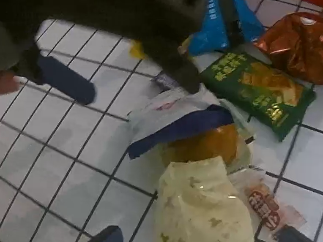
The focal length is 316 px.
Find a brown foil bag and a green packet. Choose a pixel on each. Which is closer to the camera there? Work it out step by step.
Brown foil bag: at (315, 47), depth: about 20.9 cm
Green packet: at (258, 85), depth: about 23.3 cm
Depths: 20.9 < 23.3
Closer to the camera: brown foil bag
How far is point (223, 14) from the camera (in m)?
0.246
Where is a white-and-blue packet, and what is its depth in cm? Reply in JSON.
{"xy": [171, 112], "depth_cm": 18.7}
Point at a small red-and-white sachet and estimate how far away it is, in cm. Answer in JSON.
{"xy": [268, 204], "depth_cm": 19.5}
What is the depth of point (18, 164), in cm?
24.5
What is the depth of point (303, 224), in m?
0.198
